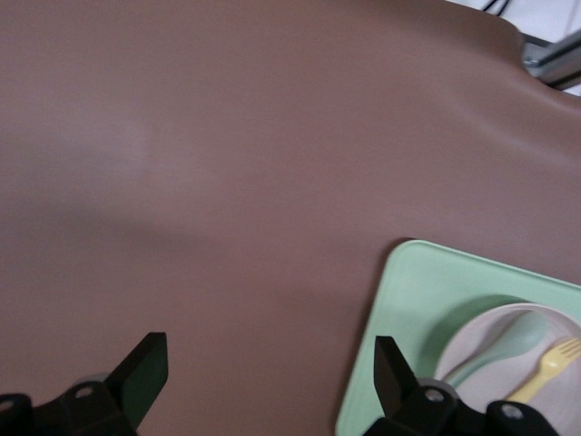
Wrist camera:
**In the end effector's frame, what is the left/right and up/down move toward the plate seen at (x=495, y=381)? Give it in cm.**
24.8 cm to the right, 14.6 cm down

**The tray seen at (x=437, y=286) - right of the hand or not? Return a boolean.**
true

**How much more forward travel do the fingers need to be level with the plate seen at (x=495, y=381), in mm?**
235 mm

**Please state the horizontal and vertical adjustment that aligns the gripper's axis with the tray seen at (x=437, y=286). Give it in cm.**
17.6 cm to the right, 3.4 cm down

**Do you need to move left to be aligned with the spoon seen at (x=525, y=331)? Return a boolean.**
false

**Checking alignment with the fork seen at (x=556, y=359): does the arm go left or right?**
right

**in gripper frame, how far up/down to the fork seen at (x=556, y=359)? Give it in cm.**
11.7 cm down

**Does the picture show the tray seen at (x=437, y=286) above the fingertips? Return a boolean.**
true

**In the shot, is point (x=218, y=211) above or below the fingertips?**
above

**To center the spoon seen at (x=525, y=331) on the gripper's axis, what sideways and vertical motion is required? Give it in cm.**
28.1 cm to the right, 8.8 cm down

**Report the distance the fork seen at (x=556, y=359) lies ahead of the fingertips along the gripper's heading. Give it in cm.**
23.0 cm

